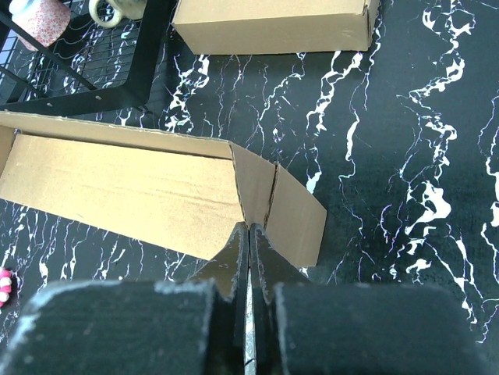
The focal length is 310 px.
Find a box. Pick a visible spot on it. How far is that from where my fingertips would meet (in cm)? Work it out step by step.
Where the fingertips would meet: pixel (248, 230), depth: about 14.9 cm
Box: pixel (214, 26), depth: about 40.0 cm
Ahead = object depth - fingertip depth = 40.0 - 14.9 = 25.1 cm
Right of the fingertips: about -4.9 cm
Down from the fingertips: about -23.5 cm
Total distance = sqrt(ahead^2 + right^2 + down^2) = sqrt(25.1^2 + (-4.9)^2 + (-23.5)^2) = 34.7 cm
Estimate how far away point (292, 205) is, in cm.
20.9
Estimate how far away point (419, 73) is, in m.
0.340
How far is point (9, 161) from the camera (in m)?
0.263
